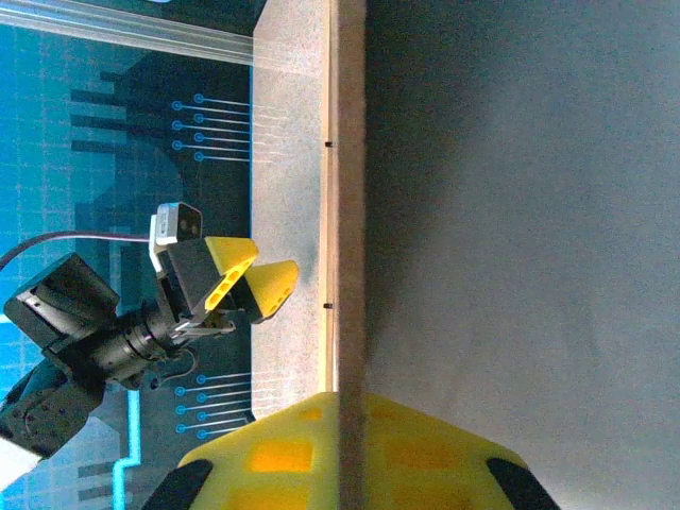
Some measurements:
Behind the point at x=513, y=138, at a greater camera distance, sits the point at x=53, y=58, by 504 mm.
